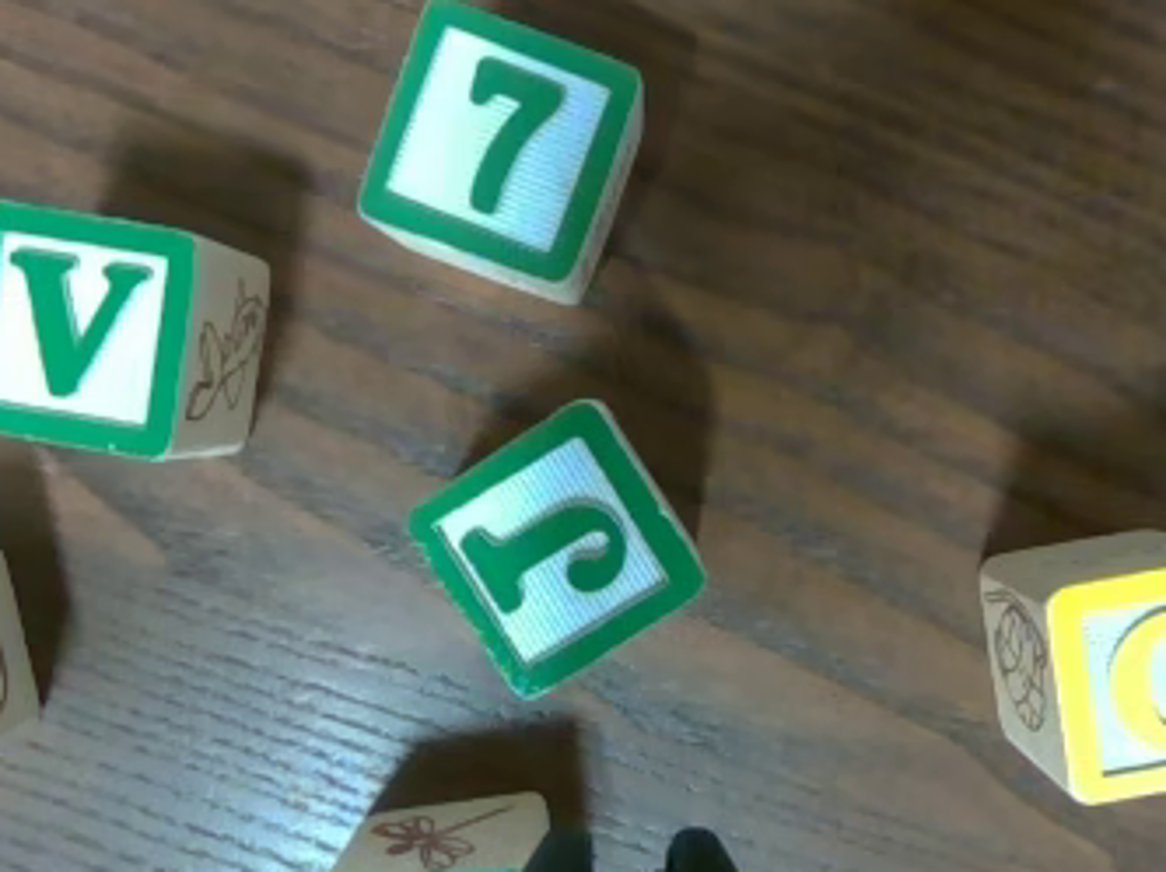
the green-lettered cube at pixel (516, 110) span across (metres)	0.03
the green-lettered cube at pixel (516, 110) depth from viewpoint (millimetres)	146
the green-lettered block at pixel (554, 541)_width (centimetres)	3
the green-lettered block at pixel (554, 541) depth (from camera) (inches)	6
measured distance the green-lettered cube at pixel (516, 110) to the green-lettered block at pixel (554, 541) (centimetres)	6
